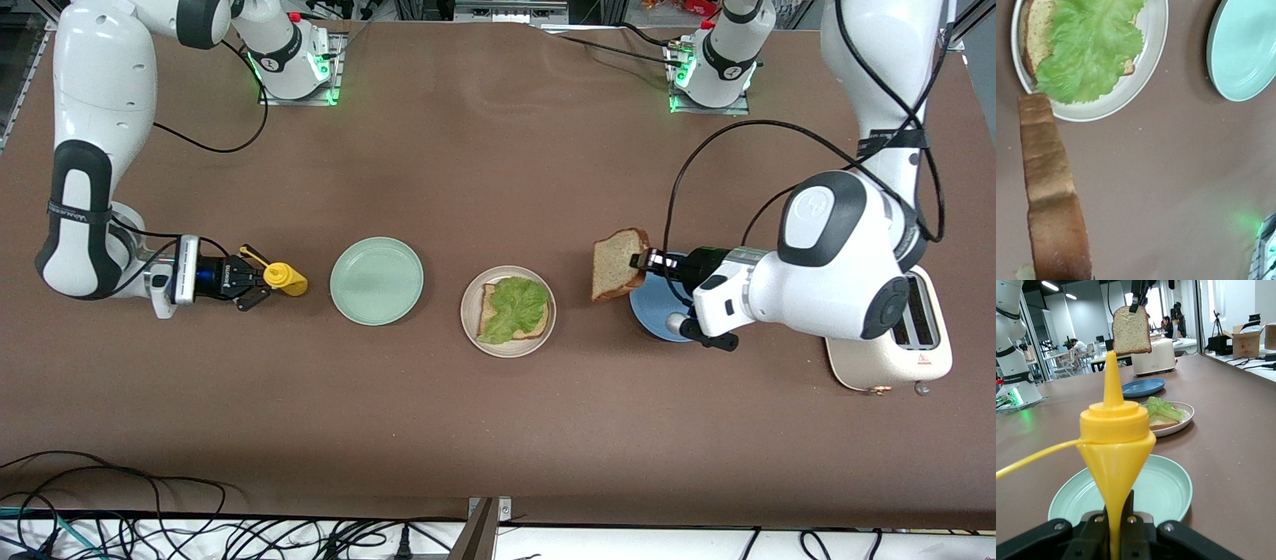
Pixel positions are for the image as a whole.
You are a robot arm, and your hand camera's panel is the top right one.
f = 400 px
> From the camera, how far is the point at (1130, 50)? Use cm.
42.8 centimeters
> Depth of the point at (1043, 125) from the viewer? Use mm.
188 millimeters
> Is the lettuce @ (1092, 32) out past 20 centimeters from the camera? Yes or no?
yes
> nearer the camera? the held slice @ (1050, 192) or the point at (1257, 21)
the held slice @ (1050, 192)
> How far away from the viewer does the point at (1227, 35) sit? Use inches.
23.3 inches
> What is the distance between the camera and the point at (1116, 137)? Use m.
0.537 meters
